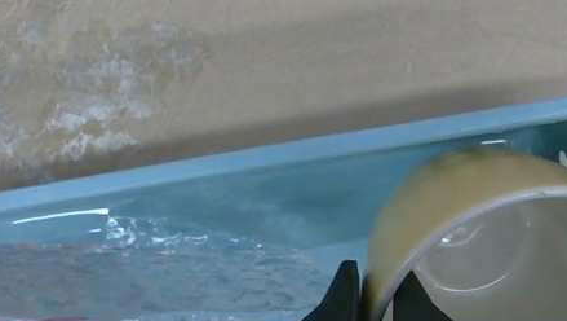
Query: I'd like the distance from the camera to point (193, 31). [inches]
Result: ~9 in.
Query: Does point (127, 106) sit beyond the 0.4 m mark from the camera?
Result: No.
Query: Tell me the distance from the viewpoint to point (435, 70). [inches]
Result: ~9 in.
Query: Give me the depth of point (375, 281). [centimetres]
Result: ~12 cm.
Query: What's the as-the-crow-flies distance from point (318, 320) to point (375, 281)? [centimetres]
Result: ~2 cm.
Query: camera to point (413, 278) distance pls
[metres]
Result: ~0.12 m.
